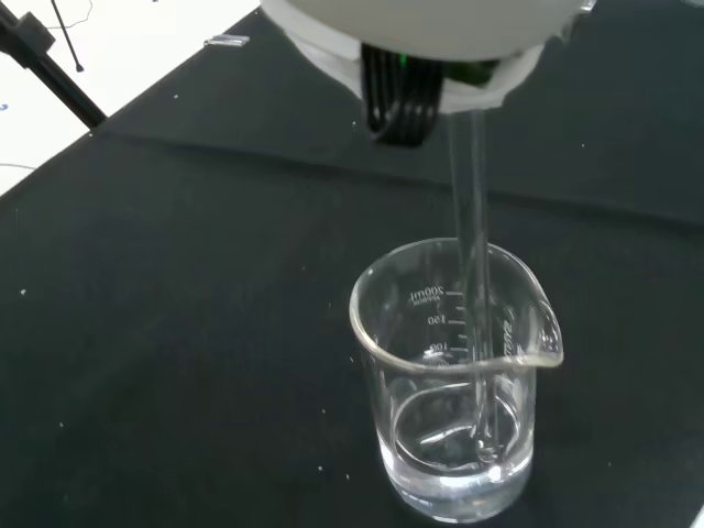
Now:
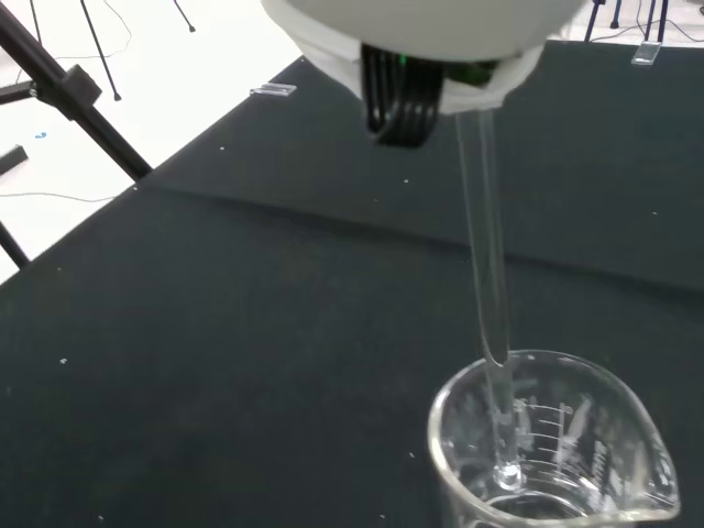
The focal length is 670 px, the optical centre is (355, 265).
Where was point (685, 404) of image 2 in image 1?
[599, 307]
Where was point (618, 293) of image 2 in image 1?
[546, 215]
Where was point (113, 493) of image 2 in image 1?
[71, 403]
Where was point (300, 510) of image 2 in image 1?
[247, 410]
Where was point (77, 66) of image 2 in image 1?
[29, 14]
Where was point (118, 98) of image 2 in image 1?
[80, 69]
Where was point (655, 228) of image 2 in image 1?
[583, 158]
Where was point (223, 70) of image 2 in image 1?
[187, 40]
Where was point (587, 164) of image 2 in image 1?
[525, 104]
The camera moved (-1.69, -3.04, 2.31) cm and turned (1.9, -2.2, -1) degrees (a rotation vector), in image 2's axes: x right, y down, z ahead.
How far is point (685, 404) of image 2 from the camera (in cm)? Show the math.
Match in image 1: (599, 307)
Lens distortion: small
With the camera's turn undone = (599, 307) rotated by (-1.9, 2.2, 1) degrees = (628, 335)
Disparity in y = 335 - 404 = -69 px
Pixels from centre = 335 - 265 = 70 px
Depth = (focal length · move down - pixels from centre · move ahead) / disparity = (670 · (-3.04) - 70 · 2.31) / (-69) = (-2036.8 - 161.7) / (-69) = -2198.5 / (-69) = 31.9 cm
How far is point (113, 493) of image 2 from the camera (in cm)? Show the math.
Match in image 1: (71, 403)
Lens distortion: small
With the camera's turn undone = (71, 403) rotated by (-1.9, 2.2, 1) degrees = (96, 419)
Disparity in y = 419 - 493 = -74 px
Pixels from centre = 419 - 265 = 154 px
Depth = (focal length · move down - pixels from centre · move ahead) / disparity = (670 · (-3.04) - 154 · 2.31) / (-74) = (-2036.8 - 355.74) / (-74) = -2392.54 / (-74) = 32.3 cm
